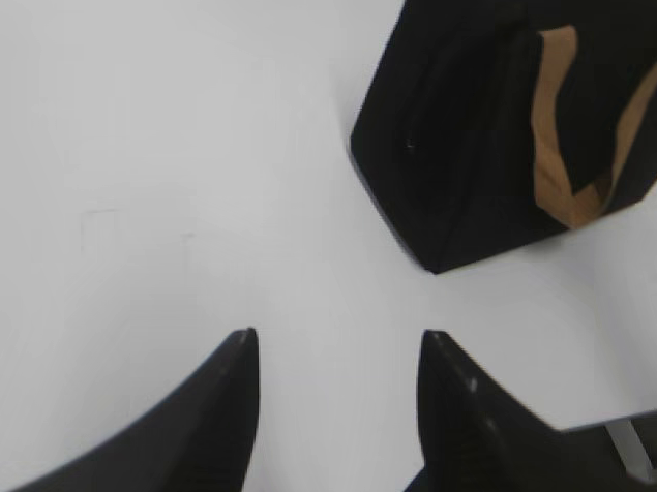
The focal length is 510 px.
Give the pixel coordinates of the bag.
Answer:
(484, 133)

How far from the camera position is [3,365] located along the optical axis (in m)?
0.264

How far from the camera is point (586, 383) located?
0.316 m

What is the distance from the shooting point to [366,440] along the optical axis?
10.89 inches

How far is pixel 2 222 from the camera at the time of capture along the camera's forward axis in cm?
29.8

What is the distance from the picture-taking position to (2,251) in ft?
0.952

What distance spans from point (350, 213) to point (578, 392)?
18.0 centimetres

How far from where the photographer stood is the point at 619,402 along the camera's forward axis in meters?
0.313

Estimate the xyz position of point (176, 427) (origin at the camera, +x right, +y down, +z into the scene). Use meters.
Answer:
(-0.023, 0.027, 0.078)

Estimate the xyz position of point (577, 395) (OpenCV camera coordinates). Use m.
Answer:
(0.151, 0.090, 0.312)

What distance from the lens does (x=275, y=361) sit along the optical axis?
0.290m

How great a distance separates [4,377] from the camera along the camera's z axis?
0.262m
